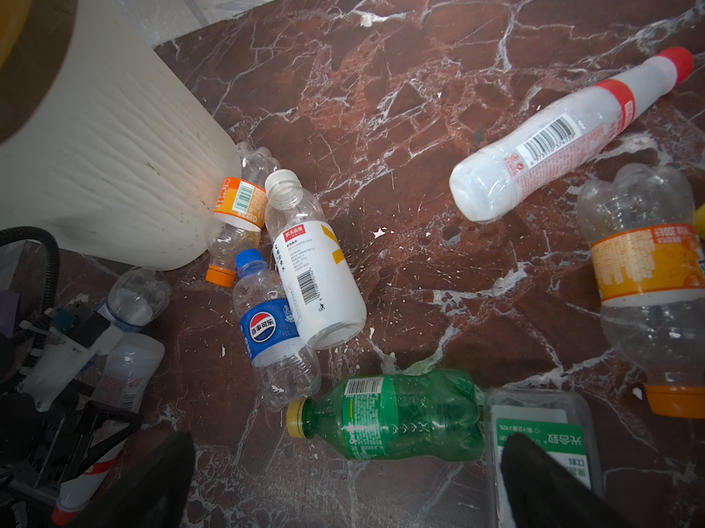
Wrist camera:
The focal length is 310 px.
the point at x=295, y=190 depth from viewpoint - 0.334m
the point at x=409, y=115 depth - 0.368m
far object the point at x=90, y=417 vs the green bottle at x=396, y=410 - the point at x=90, y=417
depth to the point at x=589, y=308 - 0.263m
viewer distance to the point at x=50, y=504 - 0.394m
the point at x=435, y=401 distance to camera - 0.233m
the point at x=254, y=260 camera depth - 0.337m
